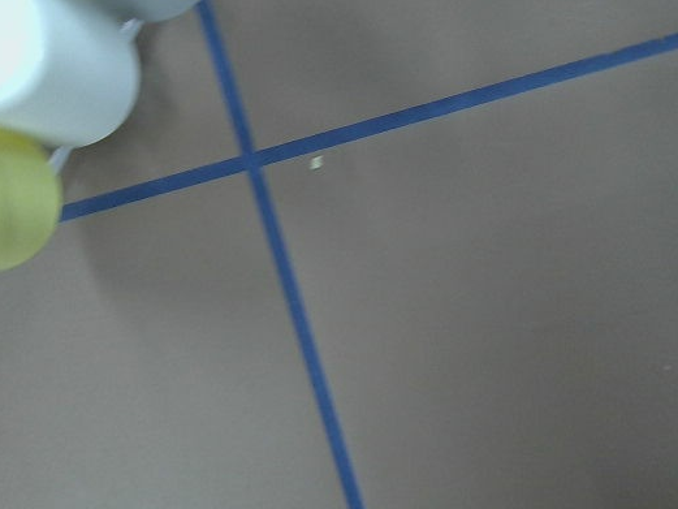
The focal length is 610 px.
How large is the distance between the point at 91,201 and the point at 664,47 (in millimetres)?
369

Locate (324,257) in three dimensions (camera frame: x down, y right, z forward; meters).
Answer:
(0.002, -0.009, 0.380)

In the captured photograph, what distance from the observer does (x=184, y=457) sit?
38.3cm

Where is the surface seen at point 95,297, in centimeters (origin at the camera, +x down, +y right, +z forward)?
(2.7, -15.2, 37.6)

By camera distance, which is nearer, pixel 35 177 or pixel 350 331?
pixel 35 177

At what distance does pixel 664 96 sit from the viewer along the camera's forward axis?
0.381 metres

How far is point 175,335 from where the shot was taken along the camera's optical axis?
1.244 feet

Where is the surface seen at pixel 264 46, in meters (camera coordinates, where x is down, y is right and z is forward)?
(-0.128, -0.046, 0.372)

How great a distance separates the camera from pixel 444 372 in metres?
0.386

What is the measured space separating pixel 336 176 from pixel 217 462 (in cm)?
19.6

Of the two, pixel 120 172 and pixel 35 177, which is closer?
pixel 35 177

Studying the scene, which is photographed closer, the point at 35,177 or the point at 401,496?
the point at 35,177

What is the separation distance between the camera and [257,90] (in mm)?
373

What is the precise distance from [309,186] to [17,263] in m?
0.169

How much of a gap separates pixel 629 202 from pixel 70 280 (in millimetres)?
353

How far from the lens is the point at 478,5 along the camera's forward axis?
1.230 ft

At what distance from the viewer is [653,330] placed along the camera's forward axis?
1.272 ft

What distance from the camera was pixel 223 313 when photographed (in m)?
0.379

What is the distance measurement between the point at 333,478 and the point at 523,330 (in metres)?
0.153

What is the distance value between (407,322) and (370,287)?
3.3 centimetres

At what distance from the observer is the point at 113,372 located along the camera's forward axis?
37.9 cm
